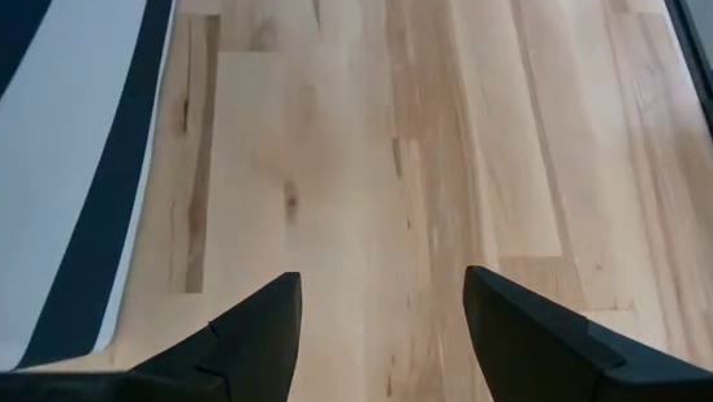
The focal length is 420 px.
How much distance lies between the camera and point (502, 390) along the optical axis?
87mm

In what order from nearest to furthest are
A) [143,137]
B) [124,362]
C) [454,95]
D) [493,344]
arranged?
[493,344]
[124,362]
[143,137]
[454,95]

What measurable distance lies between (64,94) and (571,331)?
304 mm

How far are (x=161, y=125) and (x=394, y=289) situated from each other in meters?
0.18

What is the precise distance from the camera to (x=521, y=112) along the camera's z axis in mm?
308

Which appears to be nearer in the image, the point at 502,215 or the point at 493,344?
the point at 493,344

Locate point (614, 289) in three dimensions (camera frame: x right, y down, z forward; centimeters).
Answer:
(16.4, 5.6, 26.8)

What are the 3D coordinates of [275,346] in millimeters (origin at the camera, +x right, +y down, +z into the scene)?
(-16, 29, 82)

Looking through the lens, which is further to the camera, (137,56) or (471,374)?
(137,56)

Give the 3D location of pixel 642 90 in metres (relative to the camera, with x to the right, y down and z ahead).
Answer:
(0.219, -0.085, 0.331)

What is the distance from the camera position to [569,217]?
28.2 cm

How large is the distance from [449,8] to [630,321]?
0.840ft

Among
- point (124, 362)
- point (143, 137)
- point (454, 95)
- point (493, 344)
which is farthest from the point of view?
point (454, 95)

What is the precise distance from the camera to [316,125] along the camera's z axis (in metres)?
0.28

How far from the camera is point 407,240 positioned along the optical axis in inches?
10.29

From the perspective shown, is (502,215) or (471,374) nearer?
(471,374)

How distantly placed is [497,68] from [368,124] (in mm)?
112

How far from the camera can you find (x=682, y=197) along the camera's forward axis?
300 millimetres

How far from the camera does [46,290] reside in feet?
0.72

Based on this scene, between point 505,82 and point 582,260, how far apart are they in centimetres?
13.7

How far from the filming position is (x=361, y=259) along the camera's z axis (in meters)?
0.25

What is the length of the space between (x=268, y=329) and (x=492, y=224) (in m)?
0.22

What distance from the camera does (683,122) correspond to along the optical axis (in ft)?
1.06
